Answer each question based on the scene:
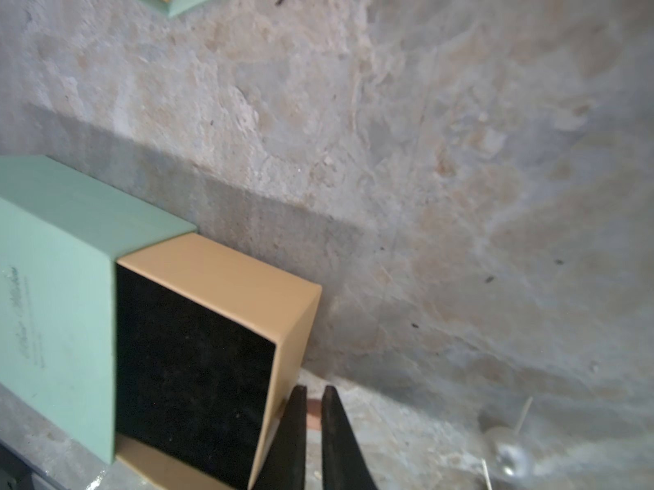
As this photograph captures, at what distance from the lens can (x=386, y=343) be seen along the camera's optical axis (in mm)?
97

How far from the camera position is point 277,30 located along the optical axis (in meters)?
0.082

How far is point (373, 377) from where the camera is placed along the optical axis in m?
0.102

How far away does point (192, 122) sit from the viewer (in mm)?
98

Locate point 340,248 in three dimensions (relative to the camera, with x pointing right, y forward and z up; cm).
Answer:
(0.4, 9.3, -0.1)

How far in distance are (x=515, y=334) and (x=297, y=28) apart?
0.348 feet

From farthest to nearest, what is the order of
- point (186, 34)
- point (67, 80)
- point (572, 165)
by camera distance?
point (67, 80) → point (186, 34) → point (572, 165)

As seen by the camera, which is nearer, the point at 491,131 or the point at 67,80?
the point at 491,131

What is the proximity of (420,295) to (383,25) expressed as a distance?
0.073 metres

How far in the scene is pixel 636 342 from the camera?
0.248 feet

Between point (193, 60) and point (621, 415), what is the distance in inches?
6.53

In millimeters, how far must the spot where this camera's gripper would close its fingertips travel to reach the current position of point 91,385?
83

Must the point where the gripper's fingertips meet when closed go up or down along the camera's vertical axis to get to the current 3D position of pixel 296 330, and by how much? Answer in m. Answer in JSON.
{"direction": "up", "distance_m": 0.027}

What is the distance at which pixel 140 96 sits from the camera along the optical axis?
0.102 meters

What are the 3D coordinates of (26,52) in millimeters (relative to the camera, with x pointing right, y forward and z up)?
(-130, 114, 78)

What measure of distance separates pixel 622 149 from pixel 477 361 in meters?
0.063

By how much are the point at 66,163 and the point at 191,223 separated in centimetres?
7.4

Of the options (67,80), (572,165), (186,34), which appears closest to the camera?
(572,165)

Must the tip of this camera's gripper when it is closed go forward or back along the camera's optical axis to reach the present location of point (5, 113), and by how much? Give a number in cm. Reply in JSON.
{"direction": "forward", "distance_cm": 3.2}

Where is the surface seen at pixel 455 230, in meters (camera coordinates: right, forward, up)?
(0.037, 0.081, 0.004)

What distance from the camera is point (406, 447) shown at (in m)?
0.105

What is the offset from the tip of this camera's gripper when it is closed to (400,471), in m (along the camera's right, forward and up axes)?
(0.032, 0.014, -0.032)

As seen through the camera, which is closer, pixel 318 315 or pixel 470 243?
pixel 470 243

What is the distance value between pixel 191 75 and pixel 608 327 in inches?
5.71

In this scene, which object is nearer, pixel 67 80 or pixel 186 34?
pixel 186 34

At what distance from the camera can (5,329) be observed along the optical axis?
107mm

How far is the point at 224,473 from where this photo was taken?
10.2 centimetres
